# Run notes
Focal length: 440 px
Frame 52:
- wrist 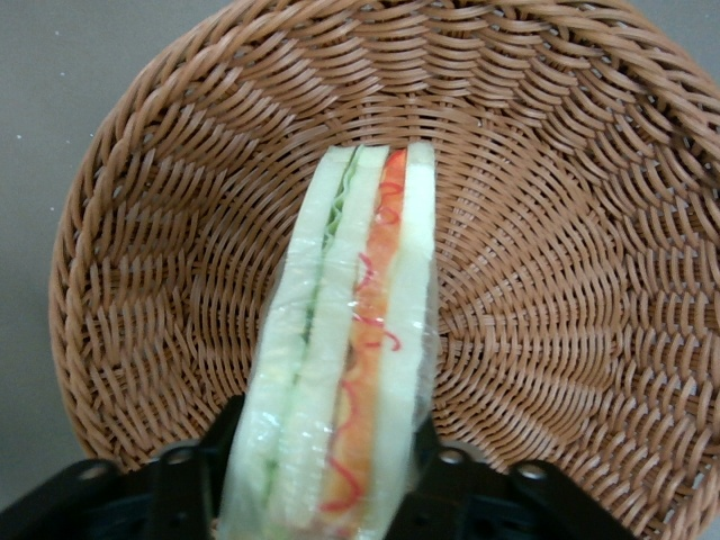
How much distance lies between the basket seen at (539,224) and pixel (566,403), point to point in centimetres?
9.3 centimetres
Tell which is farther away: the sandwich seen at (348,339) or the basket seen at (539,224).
the basket
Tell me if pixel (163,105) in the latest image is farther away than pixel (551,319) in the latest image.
no
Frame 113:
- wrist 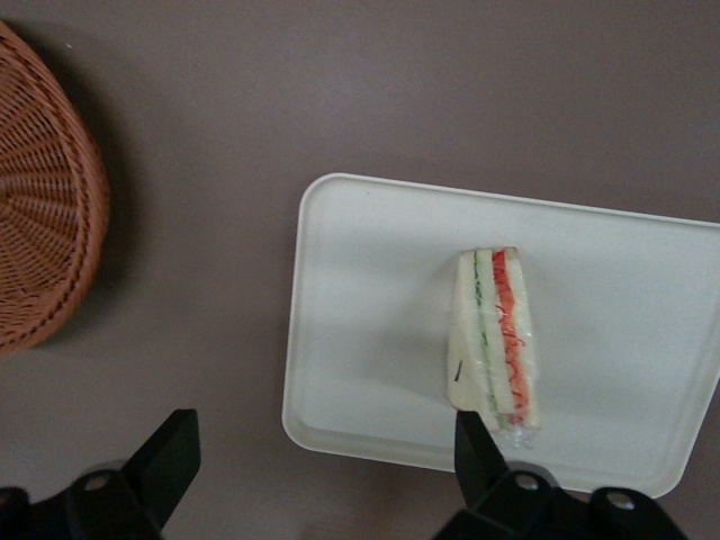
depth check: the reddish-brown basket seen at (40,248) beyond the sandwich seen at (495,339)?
yes
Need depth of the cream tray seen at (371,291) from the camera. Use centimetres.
39.0 centimetres
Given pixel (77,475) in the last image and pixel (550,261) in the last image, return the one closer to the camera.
pixel (550,261) in the last image
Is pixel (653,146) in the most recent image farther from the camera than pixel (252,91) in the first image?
yes
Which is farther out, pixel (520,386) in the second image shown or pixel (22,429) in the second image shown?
pixel (22,429) in the second image shown
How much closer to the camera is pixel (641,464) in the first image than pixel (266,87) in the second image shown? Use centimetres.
15.4 centimetres
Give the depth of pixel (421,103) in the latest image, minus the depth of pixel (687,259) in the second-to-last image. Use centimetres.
16.8 centimetres
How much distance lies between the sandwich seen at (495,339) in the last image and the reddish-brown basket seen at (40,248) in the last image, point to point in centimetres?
39.8 centimetres
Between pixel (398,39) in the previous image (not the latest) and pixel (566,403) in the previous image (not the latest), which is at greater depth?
pixel (566,403) in the previous image (not the latest)
